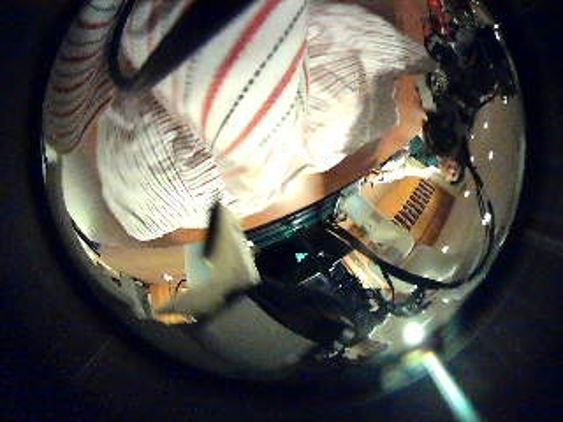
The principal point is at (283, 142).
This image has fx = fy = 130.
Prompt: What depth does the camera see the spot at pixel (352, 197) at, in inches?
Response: Approx. 17.3 in.

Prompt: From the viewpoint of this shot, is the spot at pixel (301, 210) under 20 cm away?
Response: No.

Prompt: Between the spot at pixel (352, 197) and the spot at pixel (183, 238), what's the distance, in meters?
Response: Approx. 0.516 m.

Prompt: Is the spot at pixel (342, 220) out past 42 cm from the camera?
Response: Yes.

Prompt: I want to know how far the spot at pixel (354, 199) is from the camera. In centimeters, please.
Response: Approx. 43.1 cm.

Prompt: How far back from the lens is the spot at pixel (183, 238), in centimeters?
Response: Approx. 16.8 cm.

